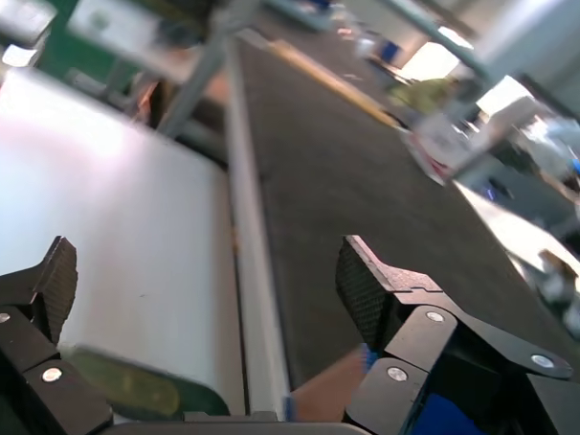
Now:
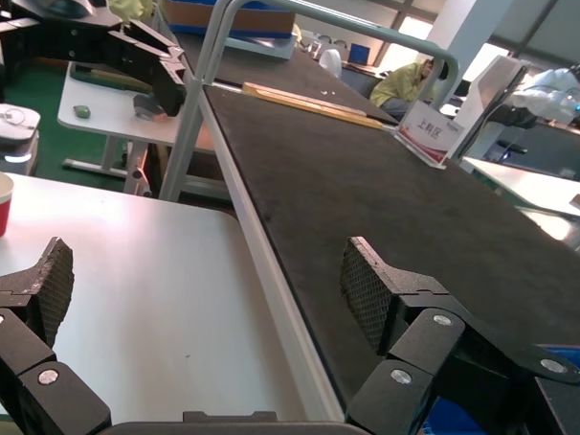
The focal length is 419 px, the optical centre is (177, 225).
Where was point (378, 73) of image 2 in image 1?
[402, 77]
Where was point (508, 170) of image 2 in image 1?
[491, 207]
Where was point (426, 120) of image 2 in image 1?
[439, 132]
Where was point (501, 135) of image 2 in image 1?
[495, 173]
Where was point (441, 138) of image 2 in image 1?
[449, 153]
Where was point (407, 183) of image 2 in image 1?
[404, 186]
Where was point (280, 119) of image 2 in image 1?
[301, 87]
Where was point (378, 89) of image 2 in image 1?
[395, 92]
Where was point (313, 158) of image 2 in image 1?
[322, 135]
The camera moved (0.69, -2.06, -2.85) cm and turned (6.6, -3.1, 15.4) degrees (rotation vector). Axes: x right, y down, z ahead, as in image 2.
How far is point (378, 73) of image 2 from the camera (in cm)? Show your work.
Match in image 1: (402, 77)
Lens distortion: small
Corrected for the turn = (402, 77) rotated by (-6.6, 3.1, -15.4) degrees = (381, 70)
Disparity in x = 381 - 378 = 3 px, too small to triangulate
Depth ≈ 423.1 cm
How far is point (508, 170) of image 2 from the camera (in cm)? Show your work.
Match in image 1: (491, 207)
Lens distortion: small
Corrected for the turn = (491, 207) rotated by (-6.6, 3.1, -15.4) degrees = (514, 166)
Disparity in x = 514 - 508 = 6 px, too small to triangulate
Depth ≈ 213.5 cm
